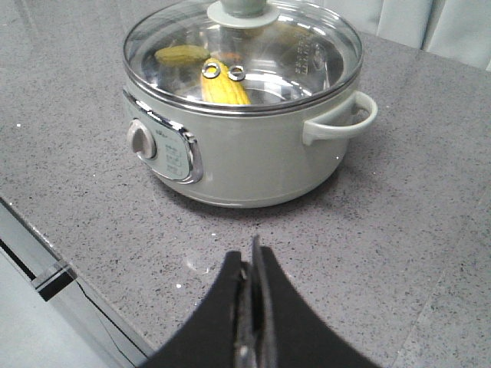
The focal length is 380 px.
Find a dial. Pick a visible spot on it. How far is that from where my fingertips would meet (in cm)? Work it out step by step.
Where the fingertips would meet: pixel (252, 278), depth ≈ 11.7 cm
Dial: pixel (142, 139), depth ≈ 35.2 cm
Ahead = object depth - fingertip depth = 35.2 - 11.7 = 23.5 cm
Right of the fingertips ≈ -9.7 cm
Down from the fingertips ≈ -6.5 cm
Total distance = √(ahead² + right² + down²) = √(23.5² + (-9.7)² + (-6.5)²) = 26.2 cm
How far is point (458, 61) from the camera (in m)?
0.638
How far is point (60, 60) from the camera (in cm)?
64.5
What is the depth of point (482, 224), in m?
0.394
